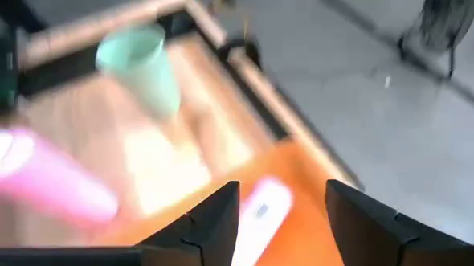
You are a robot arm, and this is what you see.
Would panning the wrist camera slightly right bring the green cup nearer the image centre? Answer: no
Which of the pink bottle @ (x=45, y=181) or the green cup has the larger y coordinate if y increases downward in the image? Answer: the pink bottle
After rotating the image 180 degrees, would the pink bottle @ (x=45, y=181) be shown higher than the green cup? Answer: yes
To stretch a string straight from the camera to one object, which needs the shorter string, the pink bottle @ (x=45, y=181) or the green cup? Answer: the pink bottle
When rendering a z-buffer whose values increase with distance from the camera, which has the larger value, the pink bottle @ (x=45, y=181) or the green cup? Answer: the green cup
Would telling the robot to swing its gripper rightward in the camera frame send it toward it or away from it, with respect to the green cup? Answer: away from it
